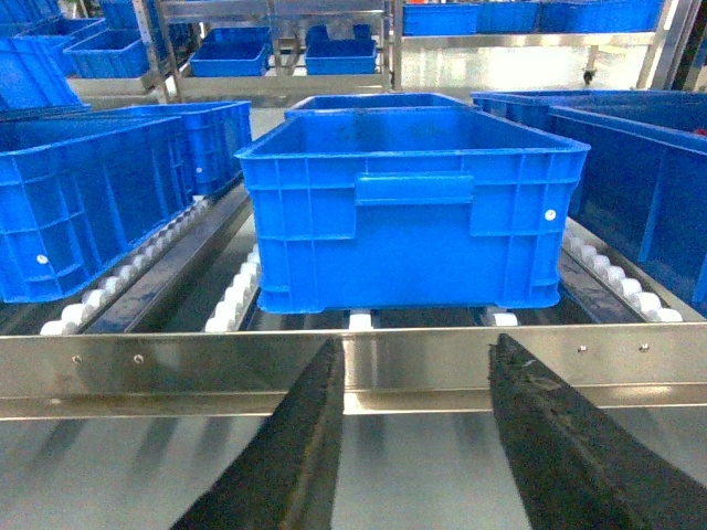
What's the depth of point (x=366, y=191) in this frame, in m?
0.38 metres
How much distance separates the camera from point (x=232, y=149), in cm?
102 centimetres
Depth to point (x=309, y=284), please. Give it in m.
0.44 metres
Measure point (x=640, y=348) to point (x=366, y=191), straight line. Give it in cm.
29 centimetres
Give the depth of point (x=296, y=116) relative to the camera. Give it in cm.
74 centimetres
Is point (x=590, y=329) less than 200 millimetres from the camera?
No
